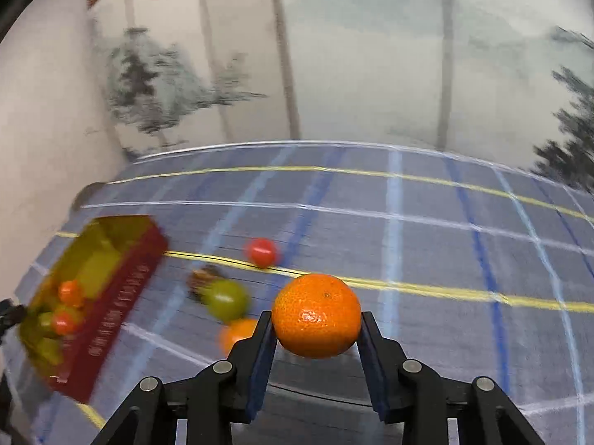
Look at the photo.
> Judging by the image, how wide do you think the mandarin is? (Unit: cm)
Approx. 3.8 cm.
